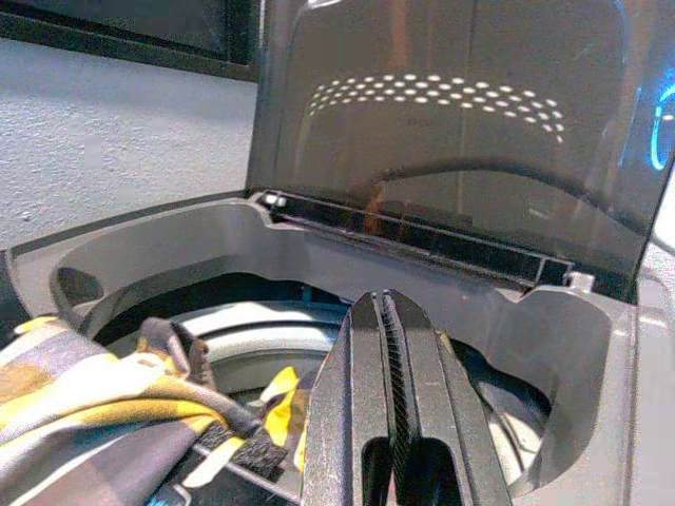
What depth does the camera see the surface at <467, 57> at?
Roughly 0.367 m.

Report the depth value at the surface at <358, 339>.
Roughly 0.084 m.

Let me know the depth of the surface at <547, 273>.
Maybe 0.349 m.

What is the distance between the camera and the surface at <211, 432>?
0.162 m or so.

